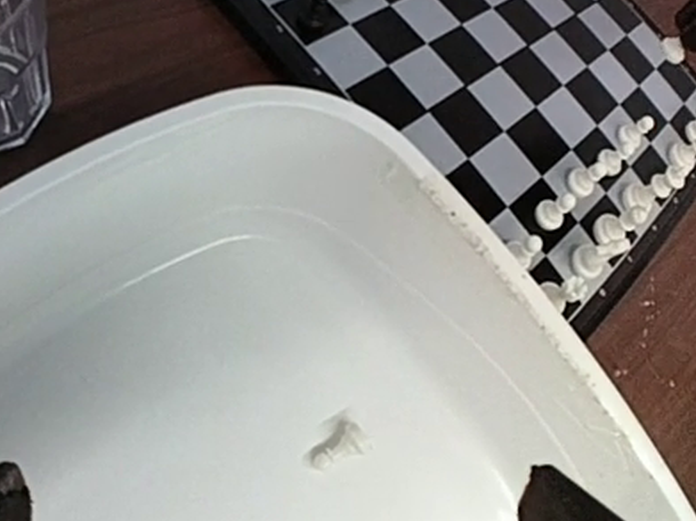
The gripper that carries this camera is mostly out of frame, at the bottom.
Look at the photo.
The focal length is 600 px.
lateral delta fingertips to the white tray @ (145, 322)
In inches, please. Answer in JSON. Positive means left.
=> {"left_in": 2.2}
To point the jaws dead-on at the board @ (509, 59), how much should they move horizontally and vertically in the gripper's own frame, in inches? Answer in JSON. Count left and down as positive.
=> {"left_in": -5.3, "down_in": -1.0}
The white pawn @ (549, 214) sideways from the fingers: how far, in inches? Answer in JSON. Count left as positive.
=> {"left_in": -5.4}
The white pawn @ (549, 214) — how far ahead of the fingertips along the approach axis, in inches? Answer in JSON.
=> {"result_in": 7.5}
Along the approach direction, how far is the board past the fingertips, in inches? Answer in JSON.
=> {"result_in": 10.5}
Along the approach direction, how far must the gripper still advance to reach the white tray @ (145, 322), in inches? Answer in JSON.
=> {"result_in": 5.5}
